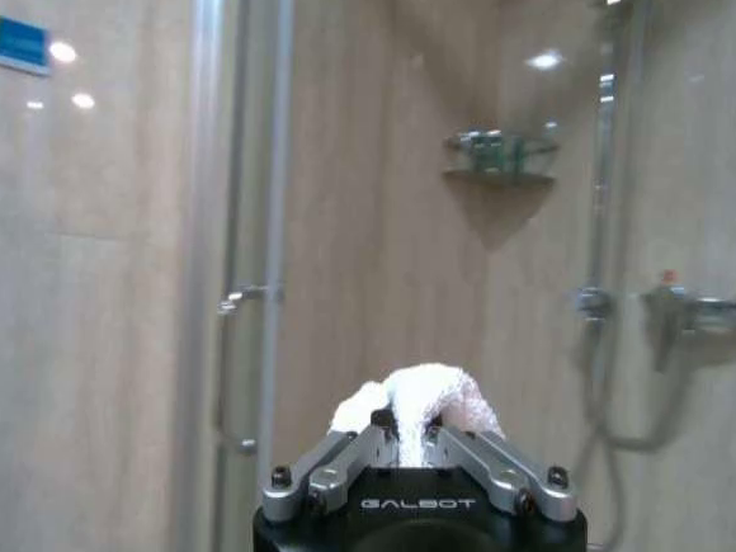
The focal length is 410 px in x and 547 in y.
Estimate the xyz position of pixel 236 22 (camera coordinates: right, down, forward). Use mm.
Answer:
(-273, -398, 875)

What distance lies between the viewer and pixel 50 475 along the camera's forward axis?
76.9 centimetres

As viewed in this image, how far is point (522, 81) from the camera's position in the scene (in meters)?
1.154

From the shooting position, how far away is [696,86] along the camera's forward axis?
2.575 ft

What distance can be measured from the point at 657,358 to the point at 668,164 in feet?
0.979

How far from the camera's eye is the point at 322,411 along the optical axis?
3.281 ft

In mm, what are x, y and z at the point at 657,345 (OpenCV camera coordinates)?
(582, 105, 792)

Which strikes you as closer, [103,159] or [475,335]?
[103,159]

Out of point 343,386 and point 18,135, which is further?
point 343,386

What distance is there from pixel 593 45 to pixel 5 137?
122.2 cm

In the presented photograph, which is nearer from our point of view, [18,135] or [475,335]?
[18,135]

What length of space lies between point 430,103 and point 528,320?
51.5 centimetres

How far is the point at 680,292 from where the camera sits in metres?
0.770

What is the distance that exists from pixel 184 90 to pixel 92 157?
19.8 cm

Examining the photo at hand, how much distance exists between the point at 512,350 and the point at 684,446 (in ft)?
1.377

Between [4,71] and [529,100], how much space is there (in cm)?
115.0

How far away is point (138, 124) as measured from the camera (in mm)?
823

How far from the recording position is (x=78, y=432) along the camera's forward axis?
30.93 inches

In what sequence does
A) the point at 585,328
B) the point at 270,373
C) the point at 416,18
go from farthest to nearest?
1. the point at 416,18
2. the point at 585,328
3. the point at 270,373

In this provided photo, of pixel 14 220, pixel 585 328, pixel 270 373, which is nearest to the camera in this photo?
pixel 270 373

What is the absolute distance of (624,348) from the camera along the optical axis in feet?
2.793

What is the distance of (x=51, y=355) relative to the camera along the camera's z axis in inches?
30.19

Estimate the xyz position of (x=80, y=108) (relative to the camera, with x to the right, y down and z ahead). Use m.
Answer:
(-0.531, -0.232, 0.780)
